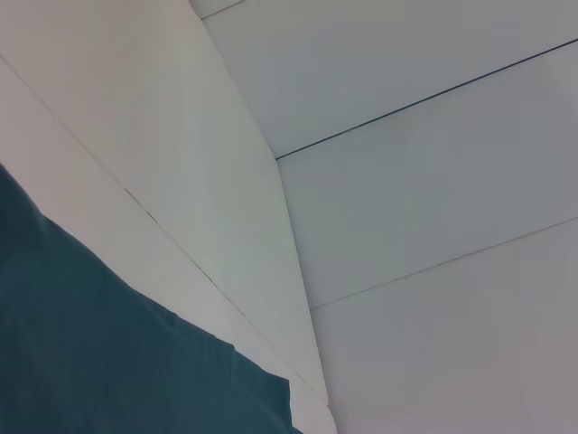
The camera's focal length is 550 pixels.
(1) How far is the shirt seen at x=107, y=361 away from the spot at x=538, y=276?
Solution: Around 0.796 m, point to point.
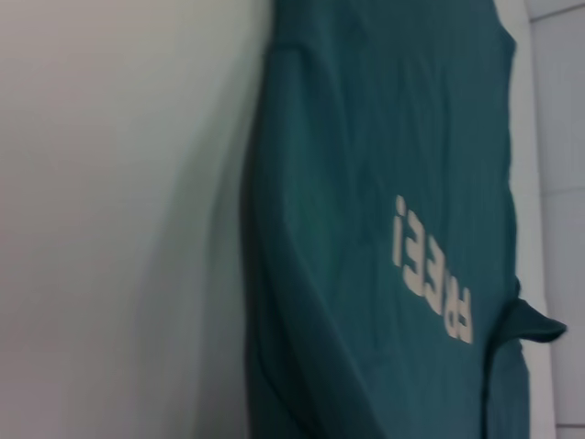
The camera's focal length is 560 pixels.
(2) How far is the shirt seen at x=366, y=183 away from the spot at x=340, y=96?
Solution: Around 0.054 m, point to point.
